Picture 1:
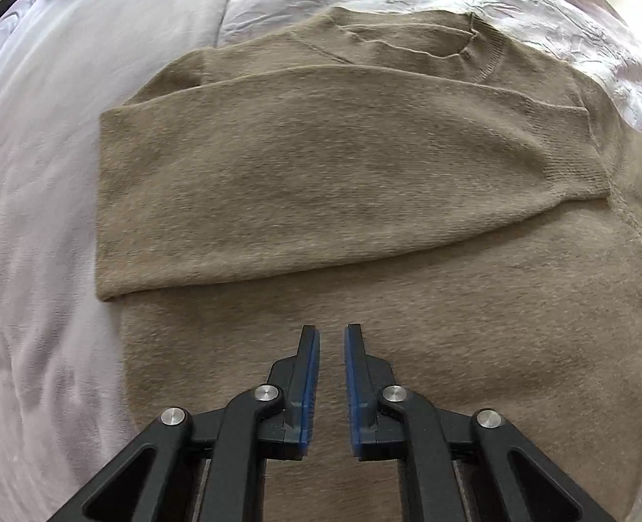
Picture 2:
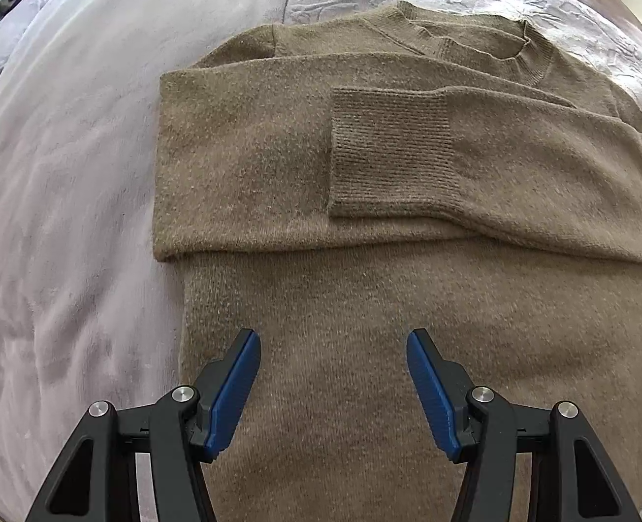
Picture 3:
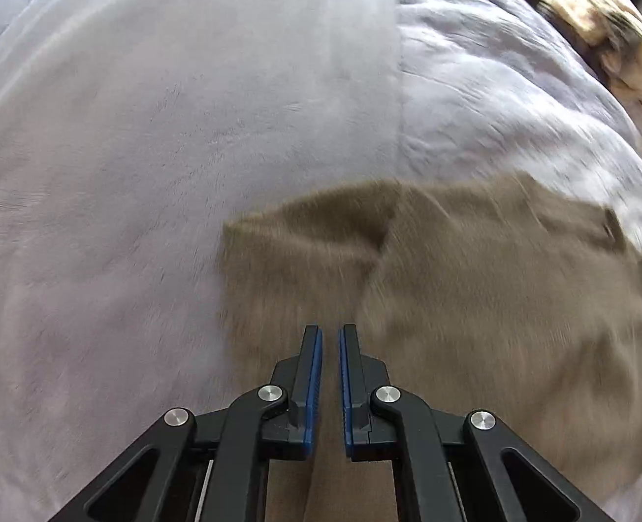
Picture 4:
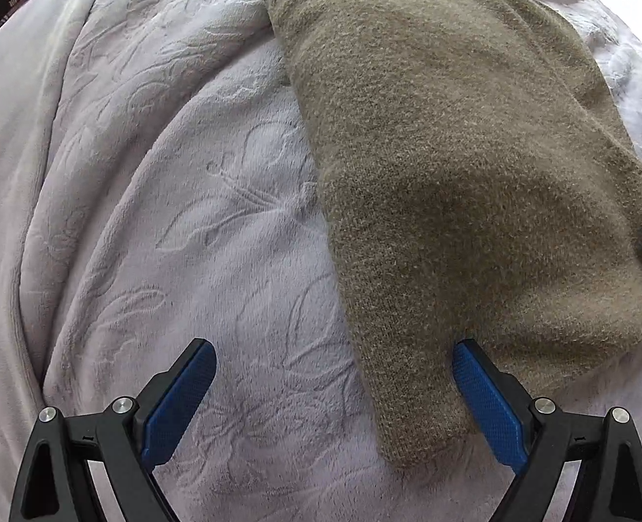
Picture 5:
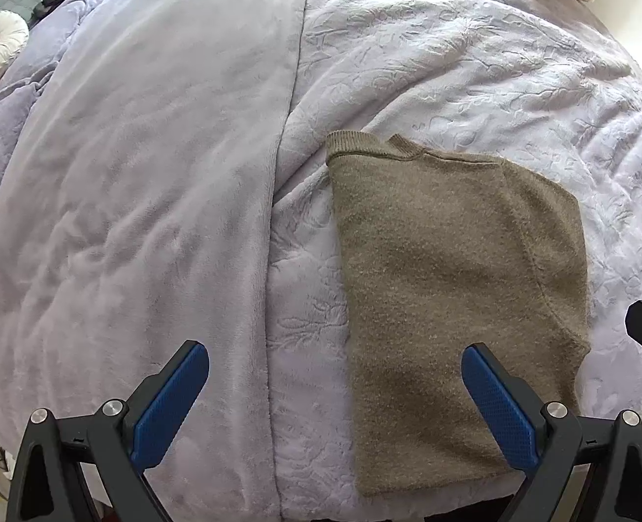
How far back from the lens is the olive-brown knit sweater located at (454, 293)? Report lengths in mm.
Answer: about 225 millimeters
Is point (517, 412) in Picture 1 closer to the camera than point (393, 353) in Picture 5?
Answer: yes
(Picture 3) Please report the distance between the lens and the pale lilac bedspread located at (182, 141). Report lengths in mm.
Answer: about 151 millimeters
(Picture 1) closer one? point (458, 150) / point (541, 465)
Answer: point (541, 465)
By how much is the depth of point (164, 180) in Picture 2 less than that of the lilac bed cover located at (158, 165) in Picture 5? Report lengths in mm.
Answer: 93 millimeters
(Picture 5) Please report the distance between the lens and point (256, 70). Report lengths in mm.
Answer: about 308 millimeters
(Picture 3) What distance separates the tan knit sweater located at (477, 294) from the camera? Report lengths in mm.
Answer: about 146 millimeters
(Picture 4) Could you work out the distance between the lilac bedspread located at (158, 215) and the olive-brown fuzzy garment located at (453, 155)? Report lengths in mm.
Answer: about 186 millimeters
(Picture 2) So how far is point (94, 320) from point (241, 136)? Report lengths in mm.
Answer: about 175 millimeters
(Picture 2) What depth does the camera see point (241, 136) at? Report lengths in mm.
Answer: about 194 millimeters
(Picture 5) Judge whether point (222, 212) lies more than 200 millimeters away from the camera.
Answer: yes
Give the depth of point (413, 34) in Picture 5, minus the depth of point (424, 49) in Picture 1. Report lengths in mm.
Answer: 99 millimeters
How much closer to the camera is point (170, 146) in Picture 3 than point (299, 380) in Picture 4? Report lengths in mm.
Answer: 25 millimeters
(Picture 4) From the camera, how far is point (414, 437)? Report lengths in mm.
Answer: about 130 millimeters
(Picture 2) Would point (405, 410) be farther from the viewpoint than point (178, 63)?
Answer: no
